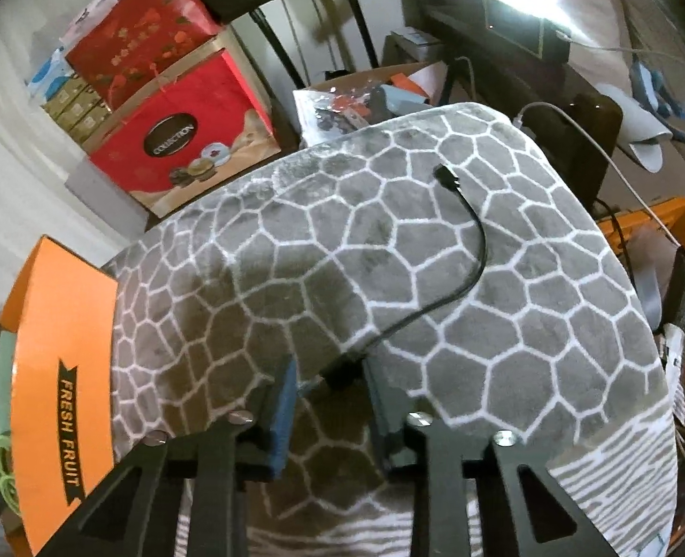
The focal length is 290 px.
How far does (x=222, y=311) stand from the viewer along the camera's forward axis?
163 mm

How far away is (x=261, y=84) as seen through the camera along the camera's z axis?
65.7 centimetres

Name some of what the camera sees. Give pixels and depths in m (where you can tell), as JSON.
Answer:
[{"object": "short black cable", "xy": [483, 254]}, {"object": "orange box", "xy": [62, 381]}, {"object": "grey patterned blanket", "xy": [334, 259], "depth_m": 0.158}]

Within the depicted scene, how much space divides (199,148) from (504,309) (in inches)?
21.77

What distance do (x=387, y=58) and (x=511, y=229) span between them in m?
0.932

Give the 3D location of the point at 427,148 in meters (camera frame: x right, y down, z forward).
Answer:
(0.059, -0.089, 0.179)

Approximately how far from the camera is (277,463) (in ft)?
0.215

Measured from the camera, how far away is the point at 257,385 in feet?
0.447

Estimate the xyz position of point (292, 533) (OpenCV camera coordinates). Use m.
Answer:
(-0.022, 0.120, 0.095)

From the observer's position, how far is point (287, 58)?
1.852ft

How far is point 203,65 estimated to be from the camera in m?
0.332

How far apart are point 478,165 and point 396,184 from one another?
0.186ft

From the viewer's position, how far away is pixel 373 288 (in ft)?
0.472

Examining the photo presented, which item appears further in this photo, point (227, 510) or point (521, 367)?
point (521, 367)

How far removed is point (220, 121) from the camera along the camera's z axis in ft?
1.422

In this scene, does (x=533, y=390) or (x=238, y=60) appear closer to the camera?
(x=533, y=390)

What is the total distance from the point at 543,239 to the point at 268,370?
163 mm

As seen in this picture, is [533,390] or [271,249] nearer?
[533,390]
